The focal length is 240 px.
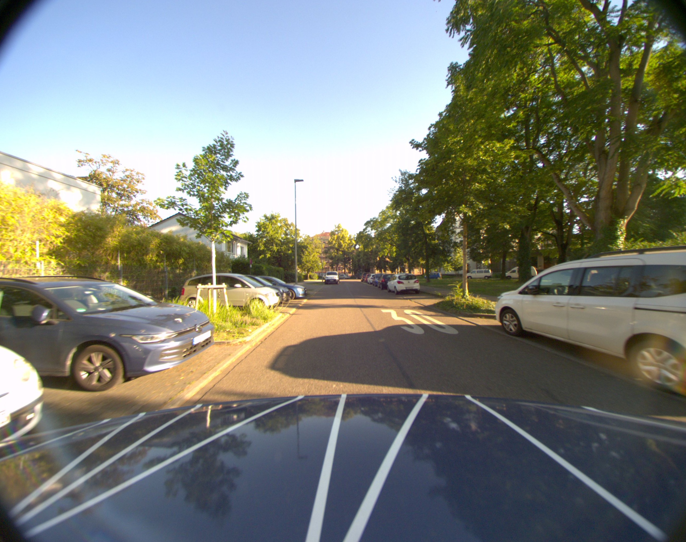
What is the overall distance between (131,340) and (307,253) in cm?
5137

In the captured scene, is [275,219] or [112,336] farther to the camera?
[275,219]

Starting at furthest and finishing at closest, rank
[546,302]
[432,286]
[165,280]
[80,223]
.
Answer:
[432,286], [165,280], [80,223], [546,302]

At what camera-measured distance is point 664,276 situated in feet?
10.2

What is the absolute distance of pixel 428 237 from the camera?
89.7 ft

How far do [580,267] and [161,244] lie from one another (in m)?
14.9

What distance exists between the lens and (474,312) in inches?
340

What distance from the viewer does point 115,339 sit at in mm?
3223

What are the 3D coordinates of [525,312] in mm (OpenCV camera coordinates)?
(3969, 846, 5287)

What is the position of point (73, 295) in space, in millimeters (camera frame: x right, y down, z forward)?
(-4313, 341, 3836)

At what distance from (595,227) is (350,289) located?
1638 cm

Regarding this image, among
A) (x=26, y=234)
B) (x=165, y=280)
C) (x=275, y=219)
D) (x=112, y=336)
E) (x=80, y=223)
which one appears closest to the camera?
(x=112, y=336)

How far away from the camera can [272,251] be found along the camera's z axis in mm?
42556

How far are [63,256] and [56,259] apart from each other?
19cm

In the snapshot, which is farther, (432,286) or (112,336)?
(432,286)

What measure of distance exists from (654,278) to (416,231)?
23.4 meters

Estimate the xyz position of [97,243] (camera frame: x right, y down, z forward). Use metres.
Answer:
(-8.81, -1.06, 8.59)

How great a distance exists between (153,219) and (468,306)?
41.3 meters

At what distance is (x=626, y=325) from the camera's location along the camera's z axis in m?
3.36

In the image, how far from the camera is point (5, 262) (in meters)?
6.55

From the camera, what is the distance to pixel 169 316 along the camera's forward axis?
441 cm

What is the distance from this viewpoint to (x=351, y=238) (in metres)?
79.1

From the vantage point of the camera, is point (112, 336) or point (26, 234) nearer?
point (112, 336)
